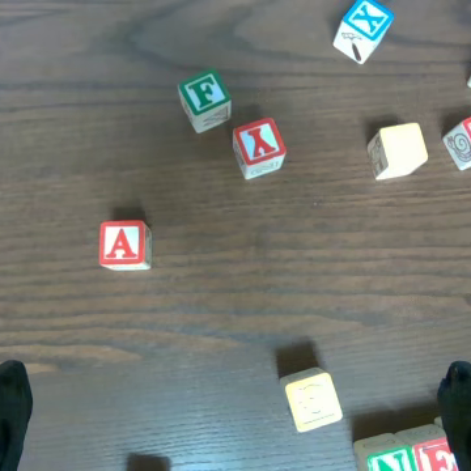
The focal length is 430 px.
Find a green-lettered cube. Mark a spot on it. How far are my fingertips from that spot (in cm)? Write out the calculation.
Where the fingertips would meet: at (227, 386), depth ~ 9.5 cm
Green-lettered cube: at (204, 93), depth ~ 31.1 cm
Forward = object depth - fingertip depth = 31.1 - 9.5 = 21.6 cm
Right of the fingertips ~ -1.9 cm
Down from the fingertips ~ -13.8 cm
Total distance = sqrt(forward**2 + right**2 + down**2) = sqrt(21.6**2 + (-1.9)**2 + (-13.8)**2) = 25.7 cm
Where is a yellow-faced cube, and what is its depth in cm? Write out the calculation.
Location: (309, 385)
Edges: (303, 372), (321, 425)
Apparent size = sqrt((321 - 303)**2 + (425 - 372)**2) = 56 px
True size ~ 3.4 cm
Distance = focal length * true size / apparent size = 430 * 3.4 / 56 = 26.1 cm
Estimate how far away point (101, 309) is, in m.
0.311
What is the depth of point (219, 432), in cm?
29.5
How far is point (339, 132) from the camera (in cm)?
33.9
